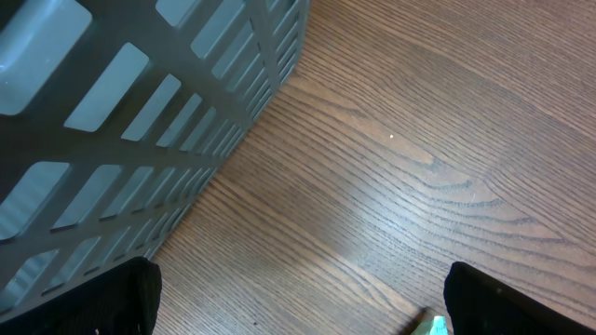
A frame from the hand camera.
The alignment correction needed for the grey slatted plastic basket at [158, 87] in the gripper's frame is 0.052 m to the left and 0.050 m up.
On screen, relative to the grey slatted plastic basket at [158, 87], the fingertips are lower.
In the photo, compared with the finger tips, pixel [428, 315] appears lower.
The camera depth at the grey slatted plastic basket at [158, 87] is 0.113 m.
